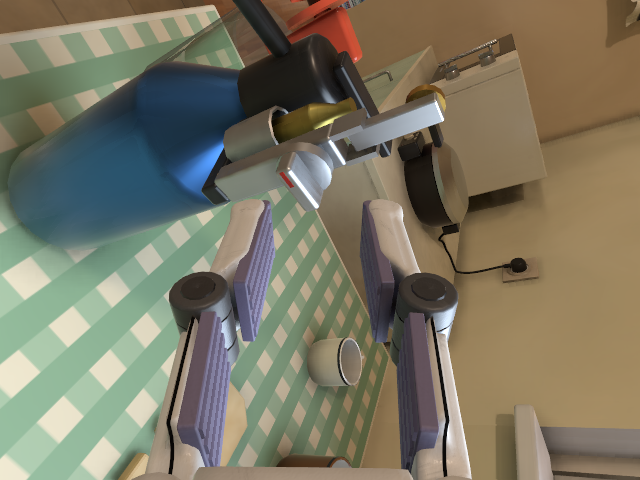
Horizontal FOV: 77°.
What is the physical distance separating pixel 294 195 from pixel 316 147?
21mm

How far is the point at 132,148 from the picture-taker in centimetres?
23.9

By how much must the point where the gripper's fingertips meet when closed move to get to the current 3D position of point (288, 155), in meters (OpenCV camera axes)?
(-0.011, -0.037, 0.023)

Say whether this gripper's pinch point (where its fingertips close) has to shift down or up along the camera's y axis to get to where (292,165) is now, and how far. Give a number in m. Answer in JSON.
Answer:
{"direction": "up", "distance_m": 0.033}

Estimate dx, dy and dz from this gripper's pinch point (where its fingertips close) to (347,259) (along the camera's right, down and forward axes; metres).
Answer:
(0.063, 0.039, 0.763)

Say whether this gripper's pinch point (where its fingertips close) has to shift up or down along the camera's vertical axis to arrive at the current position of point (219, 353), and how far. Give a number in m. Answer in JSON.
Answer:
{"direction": "down", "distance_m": 0.023}

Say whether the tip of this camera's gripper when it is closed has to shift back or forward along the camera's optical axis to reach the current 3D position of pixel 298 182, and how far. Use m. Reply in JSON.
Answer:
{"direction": "forward", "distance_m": 0.021}

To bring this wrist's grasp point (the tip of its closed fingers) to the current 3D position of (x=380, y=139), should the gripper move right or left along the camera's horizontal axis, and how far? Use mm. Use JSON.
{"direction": "right", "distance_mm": 25}

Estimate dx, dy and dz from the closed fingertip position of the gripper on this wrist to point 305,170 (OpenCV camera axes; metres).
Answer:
(-0.005, -0.032, 0.027)

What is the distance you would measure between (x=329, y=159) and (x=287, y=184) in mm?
21

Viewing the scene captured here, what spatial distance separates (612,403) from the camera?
2.192ft

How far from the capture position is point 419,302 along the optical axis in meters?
0.098

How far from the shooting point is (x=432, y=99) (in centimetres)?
14.4

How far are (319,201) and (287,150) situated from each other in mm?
24

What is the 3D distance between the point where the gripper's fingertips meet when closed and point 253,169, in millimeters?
64

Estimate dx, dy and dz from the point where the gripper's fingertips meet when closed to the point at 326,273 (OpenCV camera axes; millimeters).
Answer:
(13, 55, 581)

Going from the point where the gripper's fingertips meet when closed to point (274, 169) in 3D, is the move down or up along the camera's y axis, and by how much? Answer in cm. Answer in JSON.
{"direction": "up", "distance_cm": 3.5}

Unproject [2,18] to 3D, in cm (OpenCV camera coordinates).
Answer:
(-83.9, -58.5, 106.5)

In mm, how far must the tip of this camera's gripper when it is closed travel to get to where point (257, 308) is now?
29

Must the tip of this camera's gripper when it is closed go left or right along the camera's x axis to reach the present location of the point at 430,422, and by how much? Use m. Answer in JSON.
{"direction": "right", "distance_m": 0.021}
